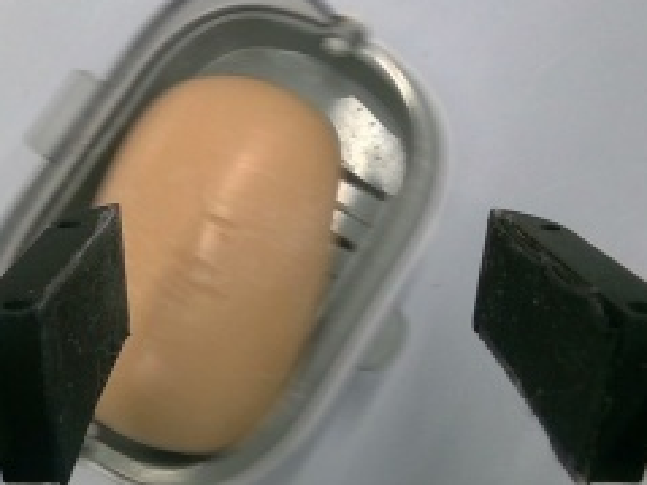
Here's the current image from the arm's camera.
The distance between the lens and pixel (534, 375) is 92 mm.
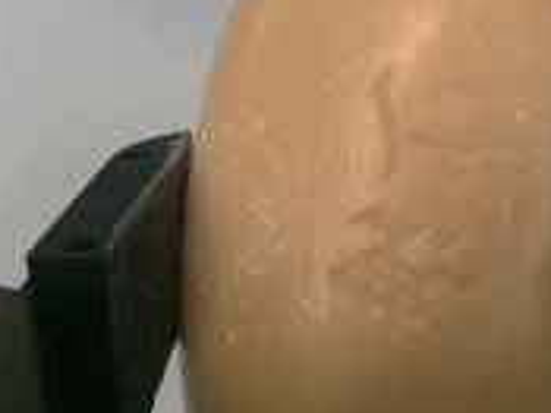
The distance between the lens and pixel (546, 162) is 81 mm.
